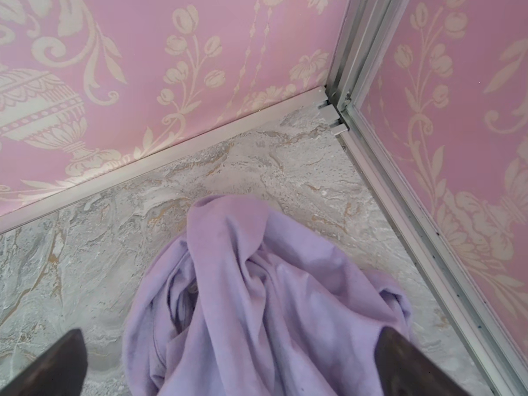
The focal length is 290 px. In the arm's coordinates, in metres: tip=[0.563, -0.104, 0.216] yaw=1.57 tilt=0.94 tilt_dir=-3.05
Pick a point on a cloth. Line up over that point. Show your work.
Cloth: pixel (259, 318)
Spot straight below the gripper: (243, 339)
Error right in the image ≈ 0.010 m
Error up in the image ≈ 0.012 m
Image right, in the arm's axes = (cos(yaw), sin(yaw)) = (cos(1.57), sin(1.57)) = (0.001, 1.000)
Image up, in the arm's axes = (-sin(yaw), cos(yaw)) = (-1.000, 0.001)
Move = error right × image right + error up × image up = 0.010 × (0.001, 1.000) + 0.012 × (-1.000, 0.001) = (-0.012, 0.010) m
Goal = tip + move = (0.563, -0.104) + (-0.012, 0.010) = (0.551, -0.094) m
Length of the move = √((-0.012)² + 0.010²) = 0.016 m
Already lined up (within 0.02 m)? 0.016 < 0.02, so yes
